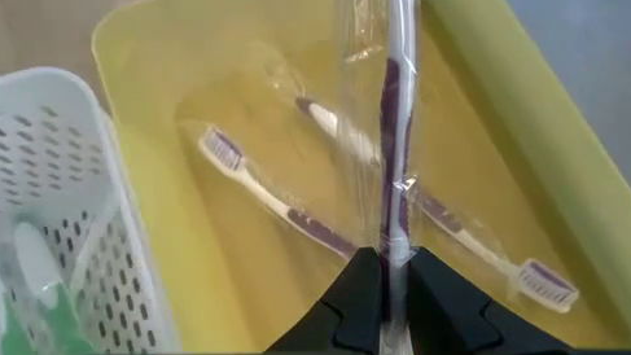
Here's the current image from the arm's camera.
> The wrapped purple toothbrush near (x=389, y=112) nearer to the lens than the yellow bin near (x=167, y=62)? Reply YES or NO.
YES
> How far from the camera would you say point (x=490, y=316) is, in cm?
6.4
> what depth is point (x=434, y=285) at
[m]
0.077
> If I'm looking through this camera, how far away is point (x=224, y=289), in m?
0.222
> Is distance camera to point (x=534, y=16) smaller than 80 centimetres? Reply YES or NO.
NO
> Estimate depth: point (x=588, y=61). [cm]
119.7
